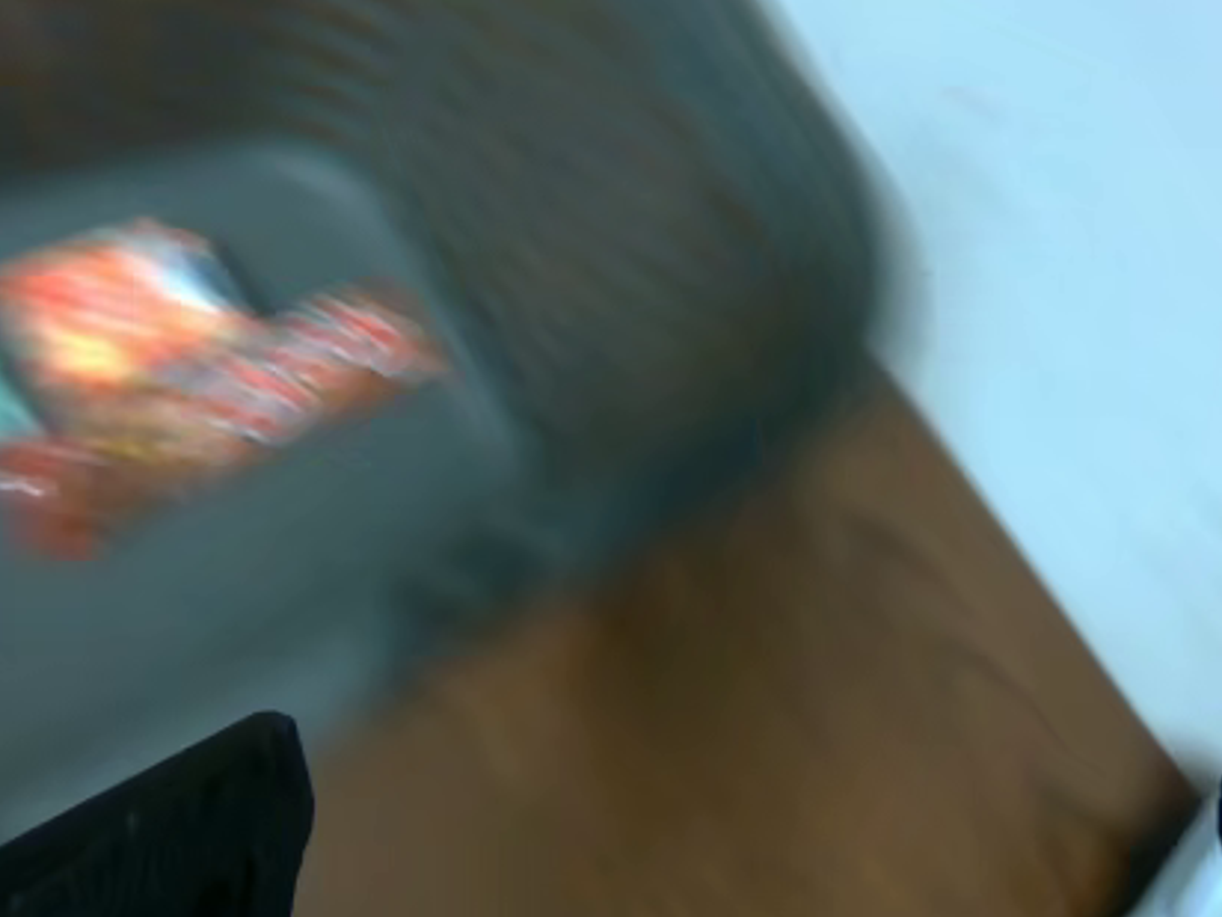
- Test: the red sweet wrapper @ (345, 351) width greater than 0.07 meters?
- No
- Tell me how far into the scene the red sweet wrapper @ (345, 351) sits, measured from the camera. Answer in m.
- 0.438 meters from the camera.
